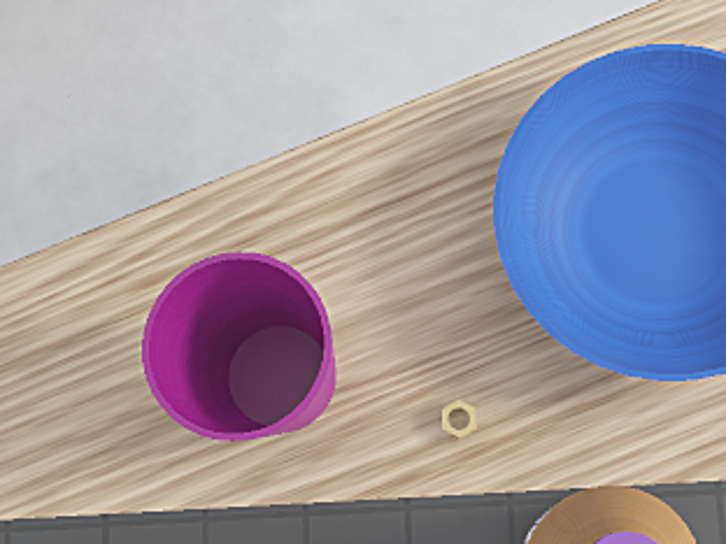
Straight-line distance, the bowl @ column 671, row 212 to the cup @ column 240, row 349? Round it. Spell it out.
twenty-two centimetres

i need the depth for pixel column 252, row 317
Round it. Spell it out.
fifty-three centimetres

From the viewpoint of this shot, is pixel column 720, row 70 under 35 centimetres away? True or false?
false

Compute the depth of the cup @ column 240, row 349 in camera coordinates. Round it. Spell it out.
fifty-five centimetres

Pixel column 184, row 410 and pixel column 673, row 189: which of them is farther from the lens?
pixel column 673, row 189

